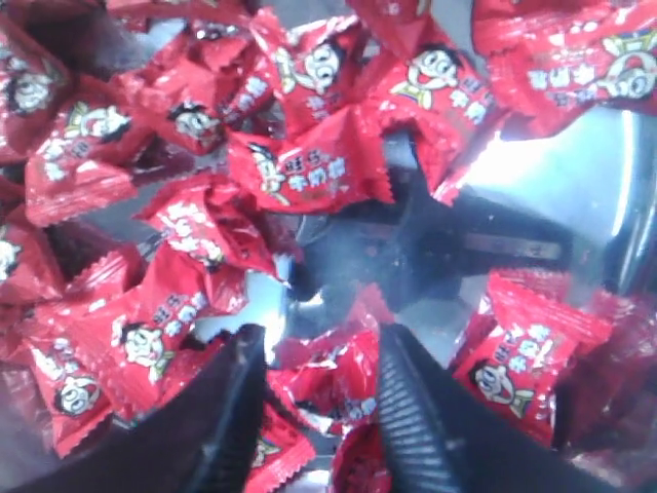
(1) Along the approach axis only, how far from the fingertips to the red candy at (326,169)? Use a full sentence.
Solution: Depth-wise, along the approach, the red candy at (326,169) lies in front of the fingers by 0.012 m.
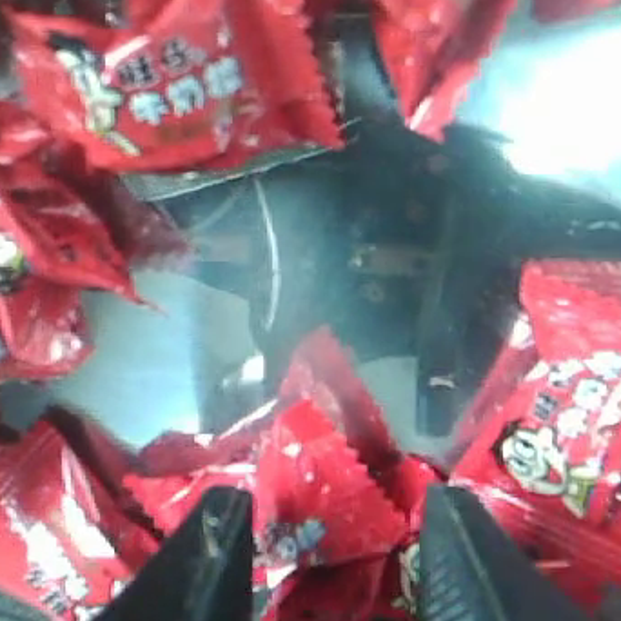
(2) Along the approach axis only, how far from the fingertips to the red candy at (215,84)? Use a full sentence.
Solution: Depth-wise, along the approach, the red candy at (215,84) lies in front of the fingers by 0.010 m.
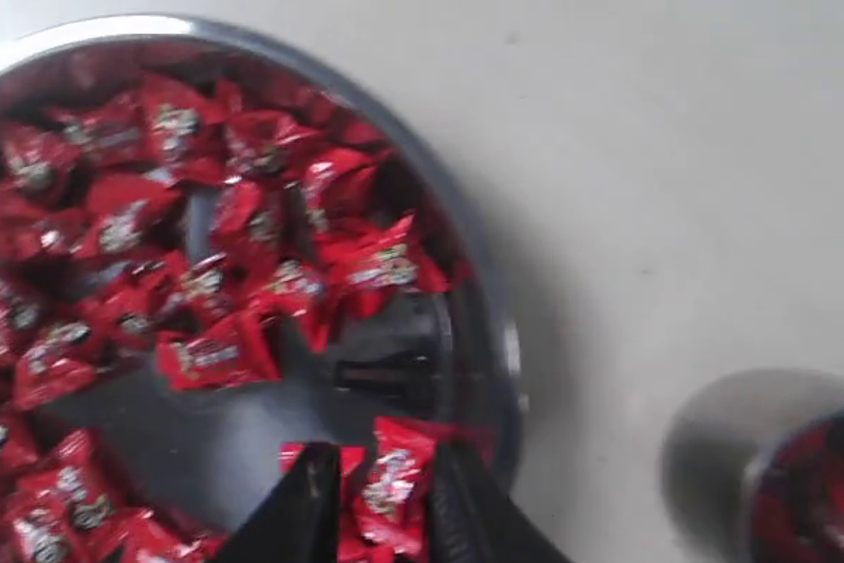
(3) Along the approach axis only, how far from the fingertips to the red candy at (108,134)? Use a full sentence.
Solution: Depth-wise, along the approach, the red candy at (108,134) lies in front of the fingers by 0.147 m.
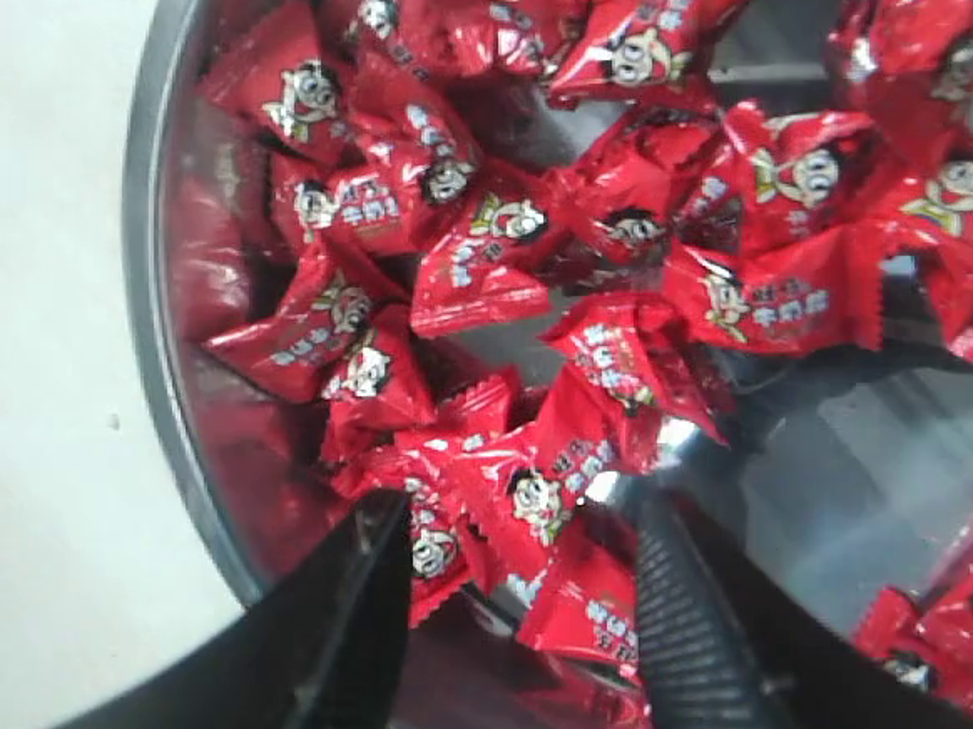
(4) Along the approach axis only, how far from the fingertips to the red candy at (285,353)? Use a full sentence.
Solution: Depth-wise, along the approach, the red candy at (285,353) lies in front of the fingers by 0.060 m.
